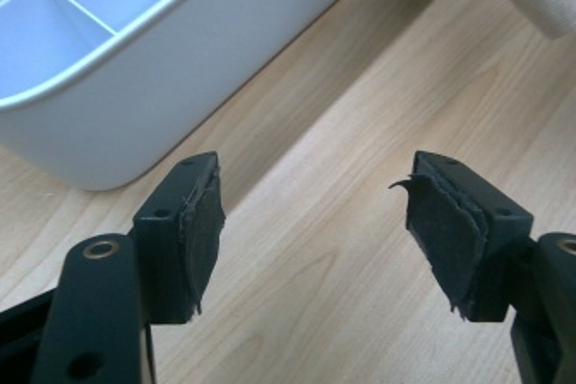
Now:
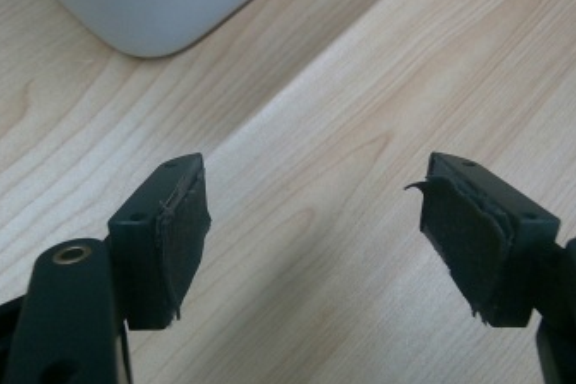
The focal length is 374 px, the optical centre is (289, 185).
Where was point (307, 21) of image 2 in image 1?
[255, 140]
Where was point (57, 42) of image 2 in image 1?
[20, 177]
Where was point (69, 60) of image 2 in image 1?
[30, 195]
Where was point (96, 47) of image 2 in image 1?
[57, 180]
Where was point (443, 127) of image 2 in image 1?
[389, 240]
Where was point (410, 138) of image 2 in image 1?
[357, 253]
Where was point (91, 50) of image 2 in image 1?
[52, 183]
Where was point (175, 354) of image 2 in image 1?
out of view
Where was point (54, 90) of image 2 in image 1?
[14, 226]
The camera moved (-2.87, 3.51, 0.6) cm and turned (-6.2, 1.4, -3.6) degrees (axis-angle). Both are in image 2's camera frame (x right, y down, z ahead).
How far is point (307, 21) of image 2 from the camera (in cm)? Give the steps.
In image 1: (255, 140)
Lens distortion: small
Corrected for the turn = (255, 140) rotated by (6.2, -1.4, 3.6) degrees = (249, 96)
Shift in y = 96 - 21 = 75 px
Pixels from centre = 96 - 185 = -89 px
Depth = (focal length · move down - pixels from centre · move ahead) / shift = (374 · 3.51 - (-89) · 0.6) / 75 = (1312.74 - (-53.4)) / 75 = 1366.14 / 75 = 18.2 cm
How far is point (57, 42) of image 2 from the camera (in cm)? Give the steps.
In image 1: (20, 177)
Lens distortion: small
Corrected for the turn = (20, 177) rotated by (6.2, -1.4, 3.6) degrees = (5, 118)
Shift in y = 118 - 42 = 76 px
Pixels from centre = 118 - 185 = -67 px
Depth = (focal length · move down - pixels from centre · move ahead) / shift = (374 · 3.51 - (-67) · 0.6) / 76 = (1312.74 - (-40.2)) / 76 = 1352.94 / 76 = 17.8 cm
